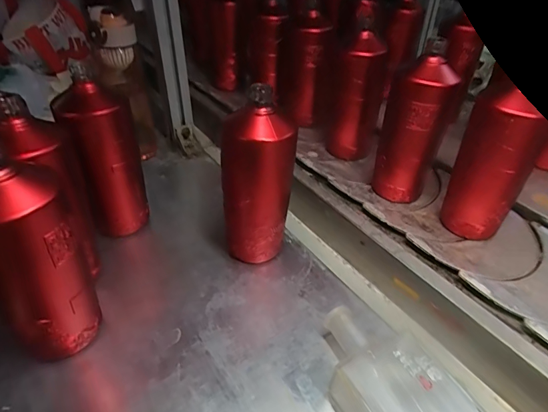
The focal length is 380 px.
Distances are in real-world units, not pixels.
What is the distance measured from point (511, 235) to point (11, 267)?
0.563 meters

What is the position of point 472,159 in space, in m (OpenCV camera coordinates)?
(0.237, -0.055, 0.453)

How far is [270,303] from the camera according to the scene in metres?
0.438

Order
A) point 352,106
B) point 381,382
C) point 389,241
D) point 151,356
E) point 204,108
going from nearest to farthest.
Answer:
point 381,382, point 151,356, point 389,241, point 352,106, point 204,108

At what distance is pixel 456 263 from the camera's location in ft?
1.493

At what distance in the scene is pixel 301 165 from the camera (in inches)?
24.95

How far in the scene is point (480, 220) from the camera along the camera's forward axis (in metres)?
0.478

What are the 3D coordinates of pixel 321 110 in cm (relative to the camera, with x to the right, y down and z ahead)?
(9.3, -18.7, 74.1)

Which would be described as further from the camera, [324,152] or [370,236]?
[324,152]

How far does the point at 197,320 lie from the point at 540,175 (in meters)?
0.581

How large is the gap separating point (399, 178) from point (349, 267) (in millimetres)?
143

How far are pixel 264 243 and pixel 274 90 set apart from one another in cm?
44.4

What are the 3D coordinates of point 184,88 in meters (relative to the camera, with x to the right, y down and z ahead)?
(-0.173, -0.227, 0.734)

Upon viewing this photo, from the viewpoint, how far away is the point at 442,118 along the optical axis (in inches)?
29.46

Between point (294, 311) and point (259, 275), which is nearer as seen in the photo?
point (294, 311)

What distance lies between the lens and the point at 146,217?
0.525 m

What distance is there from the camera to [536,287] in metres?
0.440

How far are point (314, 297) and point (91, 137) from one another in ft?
0.998

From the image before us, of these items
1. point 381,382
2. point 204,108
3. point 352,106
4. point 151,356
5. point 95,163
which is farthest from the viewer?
point 204,108

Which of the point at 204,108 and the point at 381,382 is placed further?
the point at 204,108

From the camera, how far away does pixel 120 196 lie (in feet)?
1.561

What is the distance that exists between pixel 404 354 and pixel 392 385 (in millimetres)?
32

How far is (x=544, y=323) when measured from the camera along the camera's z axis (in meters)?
0.392
